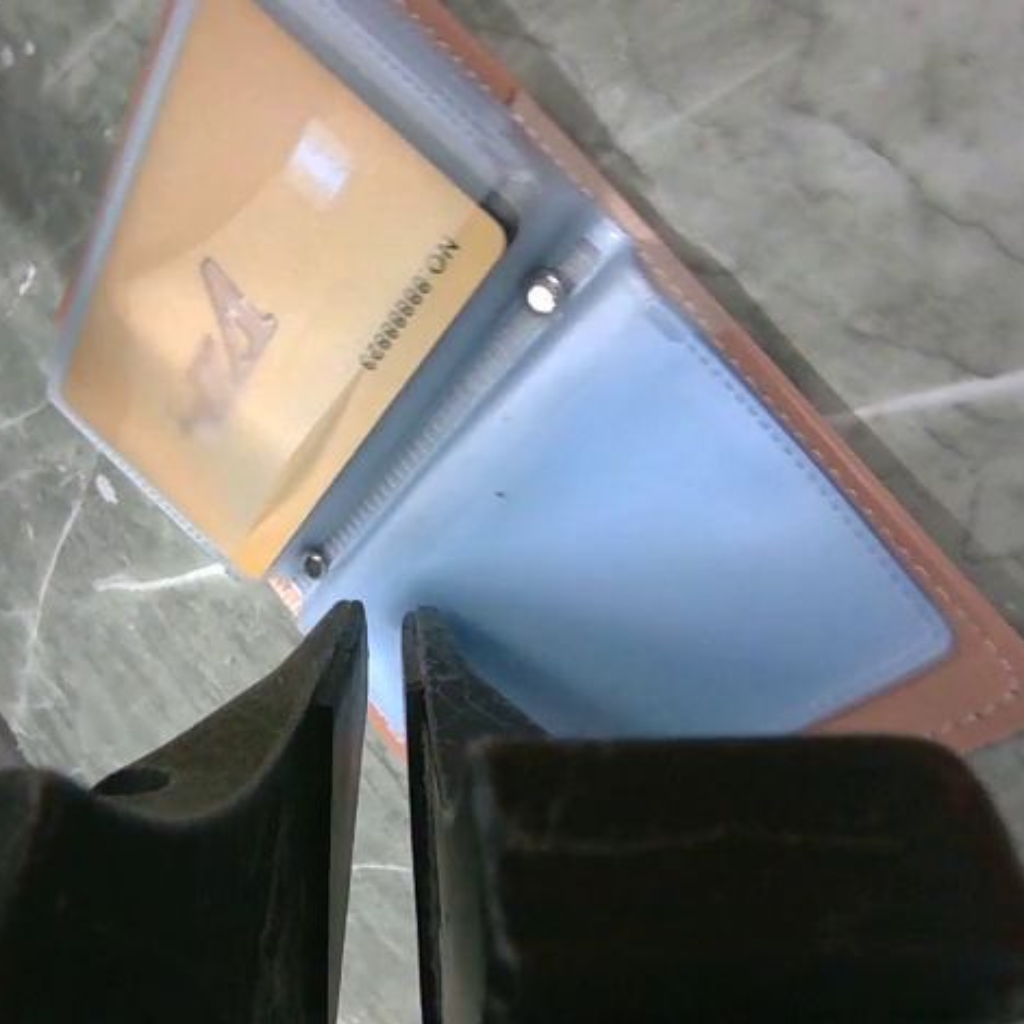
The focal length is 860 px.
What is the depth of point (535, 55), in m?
0.114
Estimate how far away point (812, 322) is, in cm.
10.4
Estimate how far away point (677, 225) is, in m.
0.110
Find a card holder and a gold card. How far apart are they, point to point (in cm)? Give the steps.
Card holder: at (564, 457), depth ≈ 12.3 cm
Gold card: at (294, 259), depth ≈ 12.6 cm
Gap across the image ≈ 4.9 cm
Depth gap = 12.6 − 12.3 = 0.3 cm
Total distance = √(gap across the image² + depth gap²) = √(4.9² + 0.3²) = 4.9 cm
